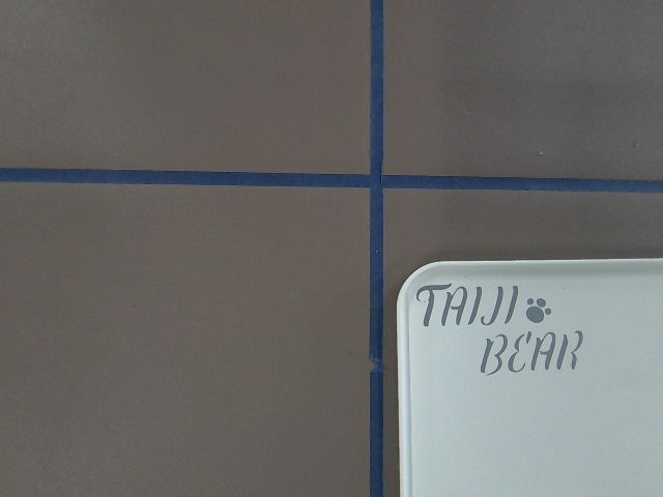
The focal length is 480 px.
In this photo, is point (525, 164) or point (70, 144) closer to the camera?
point (70, 144)

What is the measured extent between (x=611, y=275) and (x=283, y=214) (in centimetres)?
25.5

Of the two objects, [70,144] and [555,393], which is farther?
[555,393]

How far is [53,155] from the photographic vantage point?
33.9cm

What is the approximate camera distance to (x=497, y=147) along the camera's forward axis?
0.37m

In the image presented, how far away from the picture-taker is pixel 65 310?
13.27 inches

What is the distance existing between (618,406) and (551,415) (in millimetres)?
55

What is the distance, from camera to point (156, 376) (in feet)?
1.12

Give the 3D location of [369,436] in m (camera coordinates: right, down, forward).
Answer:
(0.027, 0.136, 0.353)

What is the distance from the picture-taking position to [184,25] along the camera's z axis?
0.35m

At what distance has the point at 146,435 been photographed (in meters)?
0.34

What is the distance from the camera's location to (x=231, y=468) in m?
0.34

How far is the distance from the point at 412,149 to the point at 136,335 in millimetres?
242

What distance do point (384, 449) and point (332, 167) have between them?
212 millimetres

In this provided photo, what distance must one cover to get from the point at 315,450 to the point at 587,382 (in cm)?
21.2

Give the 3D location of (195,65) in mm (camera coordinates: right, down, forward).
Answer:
(-99, -134, 348)

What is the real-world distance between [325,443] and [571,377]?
0.19m

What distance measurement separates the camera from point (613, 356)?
36.9cm

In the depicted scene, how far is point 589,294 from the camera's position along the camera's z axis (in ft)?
1.21

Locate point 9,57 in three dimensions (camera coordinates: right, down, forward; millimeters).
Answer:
(-227, -137, 337)

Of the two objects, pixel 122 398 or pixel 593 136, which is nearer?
pixel 122 398
